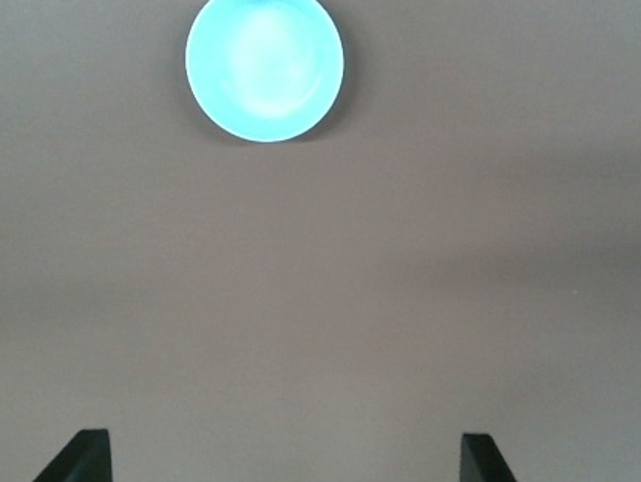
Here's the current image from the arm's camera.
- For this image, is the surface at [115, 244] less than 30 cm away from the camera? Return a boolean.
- False
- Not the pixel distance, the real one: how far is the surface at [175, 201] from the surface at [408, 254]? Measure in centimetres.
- 21.7 cm.
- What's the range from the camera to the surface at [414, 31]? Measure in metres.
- 0.486 m.
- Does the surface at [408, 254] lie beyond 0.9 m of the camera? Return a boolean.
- False
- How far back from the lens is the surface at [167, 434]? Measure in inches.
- 24.6 in.
